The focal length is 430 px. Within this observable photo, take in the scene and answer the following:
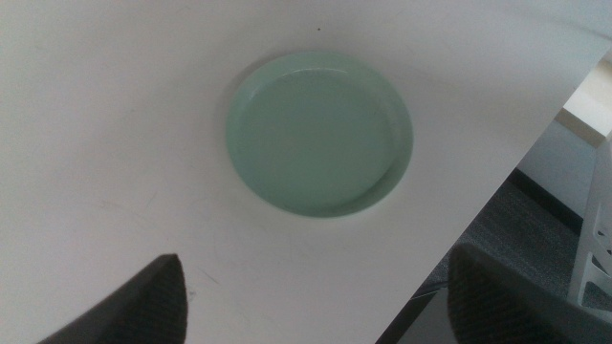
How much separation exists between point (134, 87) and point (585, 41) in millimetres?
530

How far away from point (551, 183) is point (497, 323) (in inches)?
49.92

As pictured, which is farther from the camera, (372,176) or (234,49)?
(234,49)

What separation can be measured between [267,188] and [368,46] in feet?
0.744

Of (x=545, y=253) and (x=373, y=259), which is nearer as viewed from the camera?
(x=373, y=259)

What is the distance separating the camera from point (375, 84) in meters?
0.471

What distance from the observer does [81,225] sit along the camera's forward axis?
0.397 m

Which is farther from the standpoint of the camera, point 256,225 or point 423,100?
point 423,100

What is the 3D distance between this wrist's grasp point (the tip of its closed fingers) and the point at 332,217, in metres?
0.281

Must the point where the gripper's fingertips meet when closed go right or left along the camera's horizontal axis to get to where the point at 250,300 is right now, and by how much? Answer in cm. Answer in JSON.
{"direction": "left", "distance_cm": 5.6}

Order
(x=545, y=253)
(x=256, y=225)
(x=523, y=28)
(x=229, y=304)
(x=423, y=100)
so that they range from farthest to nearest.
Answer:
(x=545, y=253)
(x=523, y=28)
(x=423, y=100)
(x=256, y=225)
(x=229, y=304)

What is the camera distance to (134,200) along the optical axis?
410 mm

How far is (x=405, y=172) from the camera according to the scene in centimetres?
43.8

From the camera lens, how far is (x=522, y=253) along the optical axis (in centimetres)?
119.6

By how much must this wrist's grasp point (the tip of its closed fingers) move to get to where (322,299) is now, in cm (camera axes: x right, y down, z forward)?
(0.7, 8.1, 26.0)

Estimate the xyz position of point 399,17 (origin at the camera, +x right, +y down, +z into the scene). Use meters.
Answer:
(0.109, -0.194, 0.537)

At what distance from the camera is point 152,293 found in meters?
0.095

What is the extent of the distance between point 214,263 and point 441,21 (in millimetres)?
393

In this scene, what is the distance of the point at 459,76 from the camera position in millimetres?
497

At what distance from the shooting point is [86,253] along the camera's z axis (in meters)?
0.385

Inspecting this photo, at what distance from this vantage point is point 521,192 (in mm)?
1274

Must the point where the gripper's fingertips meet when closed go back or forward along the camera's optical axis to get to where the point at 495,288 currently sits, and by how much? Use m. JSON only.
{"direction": "back", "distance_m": 0.026}

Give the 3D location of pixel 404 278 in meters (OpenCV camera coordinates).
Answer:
(0.084, 0.094, 0.390)

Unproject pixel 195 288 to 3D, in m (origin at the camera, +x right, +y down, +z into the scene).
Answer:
(-0.100, 0.099, 0.377)

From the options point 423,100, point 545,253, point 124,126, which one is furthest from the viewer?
point 545,253

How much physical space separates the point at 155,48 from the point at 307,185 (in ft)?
0.806

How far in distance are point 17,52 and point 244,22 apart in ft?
0.828
